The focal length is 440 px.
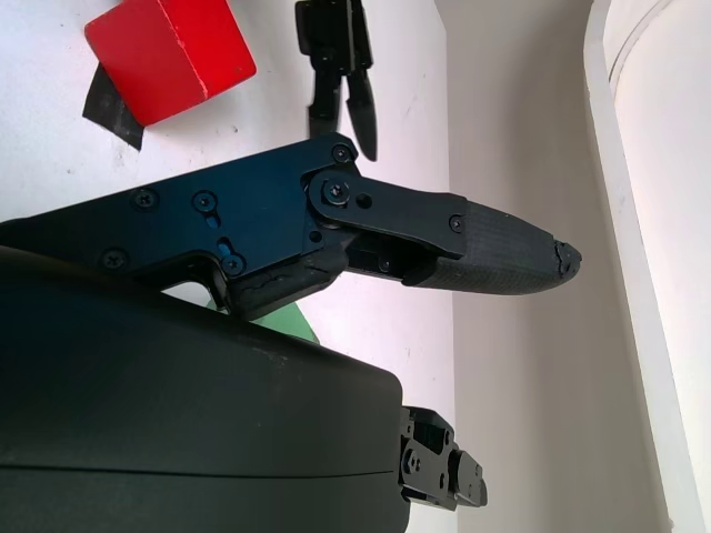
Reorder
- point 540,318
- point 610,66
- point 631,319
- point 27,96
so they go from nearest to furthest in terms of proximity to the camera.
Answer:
point 27,96, point 631,319, point 540,318, point 610,66

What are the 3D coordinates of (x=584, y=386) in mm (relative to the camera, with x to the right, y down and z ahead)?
(352, 191, 694)

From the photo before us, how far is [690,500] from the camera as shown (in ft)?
1.620

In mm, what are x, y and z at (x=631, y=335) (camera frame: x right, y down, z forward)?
(369, 94, 599)

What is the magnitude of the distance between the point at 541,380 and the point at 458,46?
805 millimetres

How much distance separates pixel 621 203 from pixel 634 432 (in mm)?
351

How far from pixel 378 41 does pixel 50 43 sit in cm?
47.1

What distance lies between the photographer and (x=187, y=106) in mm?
201

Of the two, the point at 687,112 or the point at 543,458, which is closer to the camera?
the point at 543,458

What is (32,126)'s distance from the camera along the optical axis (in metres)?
0.167

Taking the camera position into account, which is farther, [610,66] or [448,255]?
[610,66]

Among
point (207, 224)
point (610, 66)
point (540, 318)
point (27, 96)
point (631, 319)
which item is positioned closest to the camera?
point (207, 224)

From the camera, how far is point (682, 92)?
0.908 m

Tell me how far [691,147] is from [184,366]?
1.064m

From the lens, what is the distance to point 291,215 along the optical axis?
0.274 ft

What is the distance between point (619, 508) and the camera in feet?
2.045

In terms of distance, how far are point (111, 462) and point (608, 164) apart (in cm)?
83.7

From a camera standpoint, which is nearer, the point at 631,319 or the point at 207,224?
the point at 207,224

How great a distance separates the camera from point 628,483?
2.054 feet

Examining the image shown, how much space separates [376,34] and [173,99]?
1.463 feet

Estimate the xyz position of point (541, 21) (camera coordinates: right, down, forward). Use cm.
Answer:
(42.5, -59.1, 103.9)

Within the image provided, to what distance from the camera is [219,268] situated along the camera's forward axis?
0.077 metres

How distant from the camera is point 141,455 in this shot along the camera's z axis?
0.177 ft
